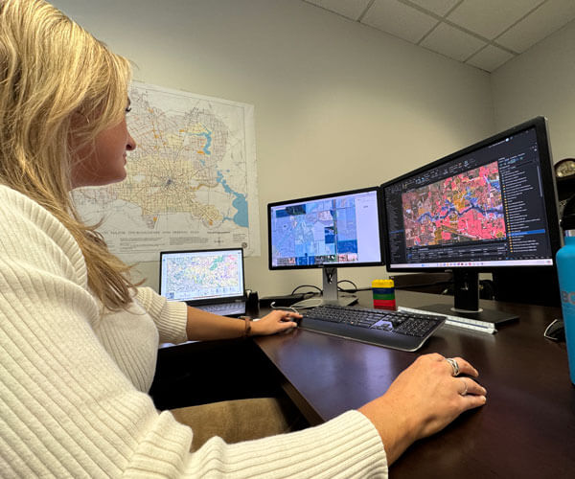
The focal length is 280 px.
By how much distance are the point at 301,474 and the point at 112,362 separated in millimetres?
237

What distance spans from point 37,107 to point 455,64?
3319 millimetres

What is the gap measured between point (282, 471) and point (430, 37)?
3100 mm

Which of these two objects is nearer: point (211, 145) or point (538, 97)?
point (211, 145)

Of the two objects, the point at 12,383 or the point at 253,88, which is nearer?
the point at 12,383

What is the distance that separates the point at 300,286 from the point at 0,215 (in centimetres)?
147

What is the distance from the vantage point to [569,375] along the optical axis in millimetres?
437

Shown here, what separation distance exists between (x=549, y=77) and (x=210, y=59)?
9.35 ft

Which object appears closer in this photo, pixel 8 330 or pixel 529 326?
pixel 8 330

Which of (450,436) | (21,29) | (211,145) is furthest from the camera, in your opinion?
(211,145)

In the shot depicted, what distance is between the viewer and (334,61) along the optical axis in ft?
6.72

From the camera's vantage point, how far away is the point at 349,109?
2057 mm

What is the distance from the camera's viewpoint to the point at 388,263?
1.11 meters

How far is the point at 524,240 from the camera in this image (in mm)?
669

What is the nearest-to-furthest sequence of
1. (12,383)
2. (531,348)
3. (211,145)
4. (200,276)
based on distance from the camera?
(12,383) → (531,348) → (200,276) → (211,145)

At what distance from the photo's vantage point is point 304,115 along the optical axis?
6.25 ft

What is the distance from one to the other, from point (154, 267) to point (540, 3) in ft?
10.9

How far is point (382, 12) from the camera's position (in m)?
2.10

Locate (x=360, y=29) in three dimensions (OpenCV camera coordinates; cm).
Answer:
(58, -166, 218)

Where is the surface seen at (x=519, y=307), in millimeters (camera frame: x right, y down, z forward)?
(791, 233, 937)

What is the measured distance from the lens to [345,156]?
2.01 meters

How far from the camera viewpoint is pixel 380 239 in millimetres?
1143

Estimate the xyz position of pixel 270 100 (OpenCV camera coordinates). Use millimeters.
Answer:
(-111, -922, 1820)
